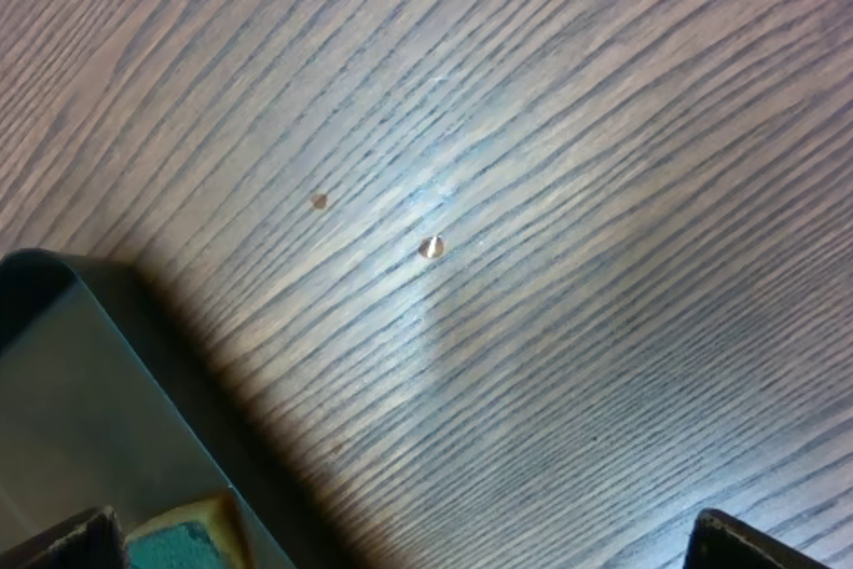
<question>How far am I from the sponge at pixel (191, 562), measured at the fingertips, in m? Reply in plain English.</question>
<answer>About 0.191 m straight-line.</answer>
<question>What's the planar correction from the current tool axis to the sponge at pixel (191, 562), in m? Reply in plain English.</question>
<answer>Shift 0.091 m left and 0.125 m down.</answer>
